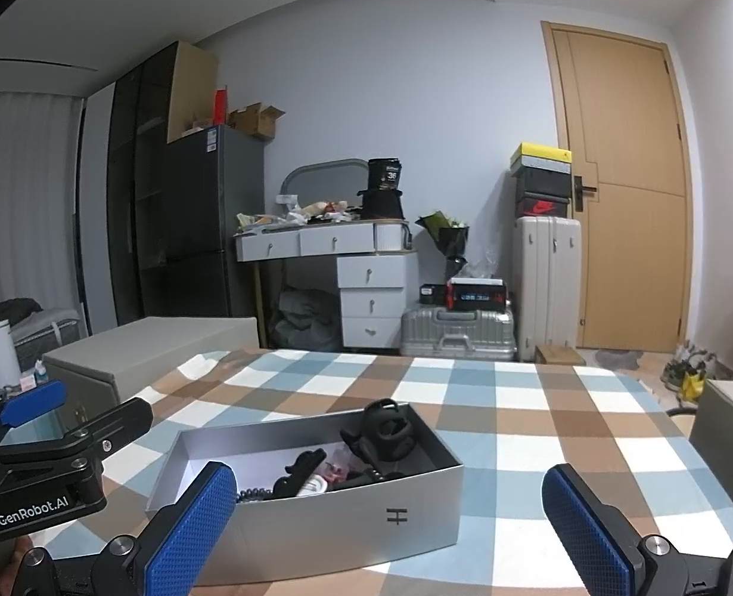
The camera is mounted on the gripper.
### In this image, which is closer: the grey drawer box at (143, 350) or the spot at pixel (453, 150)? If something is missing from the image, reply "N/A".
grey drawer box at (143, 350)

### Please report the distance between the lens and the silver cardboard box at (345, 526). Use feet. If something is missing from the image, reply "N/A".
0.6

